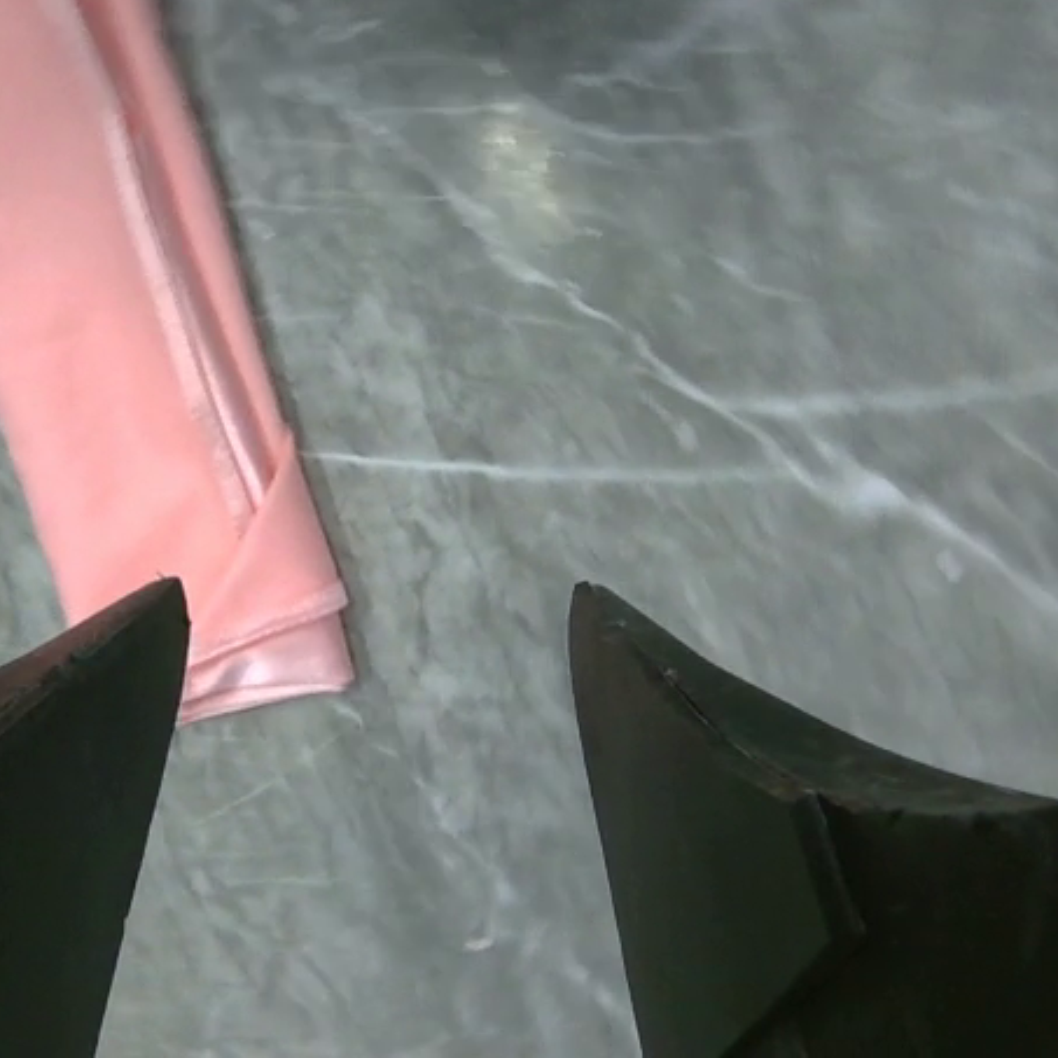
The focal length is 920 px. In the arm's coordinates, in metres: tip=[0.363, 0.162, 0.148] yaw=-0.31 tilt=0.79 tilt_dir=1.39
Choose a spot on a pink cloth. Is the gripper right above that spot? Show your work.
Pink cloth: at (17, 47)
Spot straight below the gripper: (449, 511)
Error right in the image ≈ -0.119 m
Error up in the image ≈ 0.133 m
Image right, in the arm's axes = (cos(yaw), sin(yaw)) = (cos(-0.31), sin(-0.31)) = (0.952, -0.305)
Image up, in the arm's axes = (-sin(yaw), cos(yaw)) = (0.305, 0.952)
Move = error right · image right + error up · image up = -0.119 · (0.952, -0.305) + 0.133 · (0.305, 0.952) = (-0.073, 0.163) m
Goal = tip + move = (0.363, 0.162) + (-0.073, 0.163) = (0.290, 0.325) m
Distance to move = √((-0.073)² + 0.163²) = 0.179 m
Lined up (within 0.02 m)? 0.179 ≥ 0.02, so no
